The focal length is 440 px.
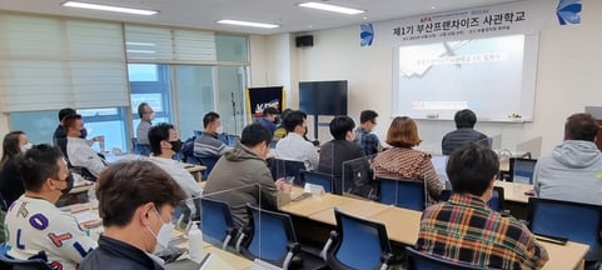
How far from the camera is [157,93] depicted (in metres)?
8.26

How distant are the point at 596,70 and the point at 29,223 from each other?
21.8 ft

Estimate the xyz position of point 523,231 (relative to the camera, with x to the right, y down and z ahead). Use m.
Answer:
(0.88, 0.39, 1.74)

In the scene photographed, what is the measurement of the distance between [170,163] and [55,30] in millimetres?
4758

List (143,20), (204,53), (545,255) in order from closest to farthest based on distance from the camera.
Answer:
(545,255) < (143,20) < (204,53)

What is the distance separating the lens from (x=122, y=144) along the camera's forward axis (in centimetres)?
787

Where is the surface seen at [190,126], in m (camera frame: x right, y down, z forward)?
(-2.23, -0.15, 8.87)

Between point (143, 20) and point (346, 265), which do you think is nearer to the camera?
point (346, 265)

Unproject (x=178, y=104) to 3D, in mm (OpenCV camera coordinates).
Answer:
(-2378, -582, 8520)

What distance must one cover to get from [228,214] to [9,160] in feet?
7.42

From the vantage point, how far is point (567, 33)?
6213 millimetres

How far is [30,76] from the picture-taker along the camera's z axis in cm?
657

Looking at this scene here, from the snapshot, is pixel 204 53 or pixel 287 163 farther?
pixel 204 53

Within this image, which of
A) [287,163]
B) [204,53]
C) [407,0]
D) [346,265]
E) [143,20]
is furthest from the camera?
[204,53]

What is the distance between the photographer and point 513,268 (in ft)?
5.70

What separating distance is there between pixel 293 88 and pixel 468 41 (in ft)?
12.5

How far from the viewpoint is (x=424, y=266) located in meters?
1.82

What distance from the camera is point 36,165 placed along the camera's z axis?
2113 mm

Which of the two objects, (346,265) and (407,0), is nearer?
(346,265)

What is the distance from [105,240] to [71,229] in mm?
1122

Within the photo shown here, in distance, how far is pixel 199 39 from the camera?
865 cm

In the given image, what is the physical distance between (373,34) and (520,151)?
3.47 metres

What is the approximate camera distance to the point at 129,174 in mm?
1300
